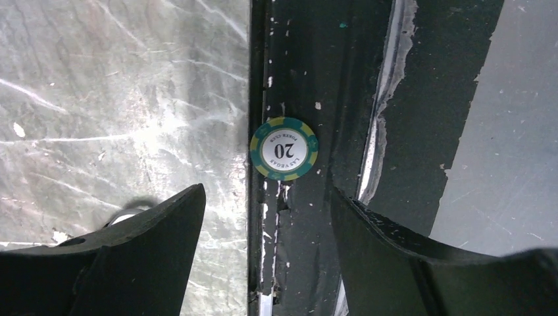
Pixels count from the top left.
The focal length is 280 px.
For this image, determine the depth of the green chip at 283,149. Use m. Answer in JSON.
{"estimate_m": 0.169}
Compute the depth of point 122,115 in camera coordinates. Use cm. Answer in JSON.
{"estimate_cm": 16.1}
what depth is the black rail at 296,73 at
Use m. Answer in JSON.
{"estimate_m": 0.153}
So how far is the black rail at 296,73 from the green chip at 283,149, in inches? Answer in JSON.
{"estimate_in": 1.7}
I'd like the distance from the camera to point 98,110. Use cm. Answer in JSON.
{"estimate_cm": 16.0}
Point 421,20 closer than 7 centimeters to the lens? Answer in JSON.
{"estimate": false}
